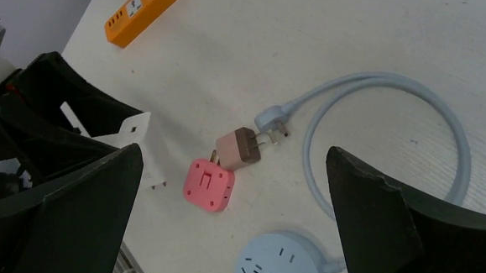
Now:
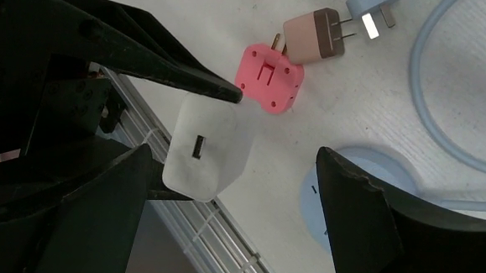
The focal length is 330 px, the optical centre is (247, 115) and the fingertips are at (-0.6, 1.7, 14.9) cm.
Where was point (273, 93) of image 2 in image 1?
[211, 195]
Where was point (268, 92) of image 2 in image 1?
[207, 195]
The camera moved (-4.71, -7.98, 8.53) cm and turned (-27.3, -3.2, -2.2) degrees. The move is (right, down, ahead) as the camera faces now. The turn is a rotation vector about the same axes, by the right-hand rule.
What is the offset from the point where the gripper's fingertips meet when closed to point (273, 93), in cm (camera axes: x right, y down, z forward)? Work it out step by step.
In image 1: (211, 195)
Lens distortion: small
With the camera's turn undone = (211, 195) rotated by (27.3, 3.2, 2.2) degrees = (230, 34)
Parallax in y = 34 − 93 = -59 px
Pixels from centre = 34 − 115 = -81 px
Depth = (focal length × move down − pixels from centre × move ahead) / parallax = (330 × (-7.98) − (-81) × 8.53) / (-59) = (-2633.4 − (-690.93)) / (-59) = -1942.47 / (-59) = 32.9 cm
Right of the camera = (x − centre x) × depth / focal length = (273 − 247) × 32.9 / 330 = 2.6 cm
Down from the camera = (y − centre y) × depth / focal length = (93 − 115) × 32.9 / 330 = -2.2 cm
From the fingertips = (right, down, depth) − fingertips = (2.6, -2.2, 32.9) − (-0.6, 1.7, 14.9) = (3.2, -3.9, 18.0) cm
Would closing now pinch that exact spot? no
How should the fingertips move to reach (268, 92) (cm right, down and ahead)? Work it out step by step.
In image 1: (207, 195)
Lens distortion: small
With the camera's turn undone = (207, 195) rotated by (27.3, 3.2, 2.2) degrees = (226, 33)
Parallax in y = 33 − 92 = -59 px
Pixels from centre = 33 − 115 = -82 px
Depth = (focal length × move down − pixels from centre × move ahead) / parallax = (330 × (-7.98) − (-82) × 8.53) / (-59) = (-2633.4 − (-699.46)) / (-59) = -1933.94 / (-59) = 32.8 cm
Right of the camera = (x − centre x) × depth / focal length = (268 − 247) × 32.8 / 330 = 2.1 cm
Down from the camera = (y − centre y) × depth / focal length = (92 − 115) × 32.8 / 330 = -2.3 cm
From the fingertips = (right, down, depth) − fingertips = (2.1, -2.3, 32.8) − (-0.6, 1.7, 14.9) = (2.7, -4.0, 17.9) cm
Would closing now pinch that exact spot? no
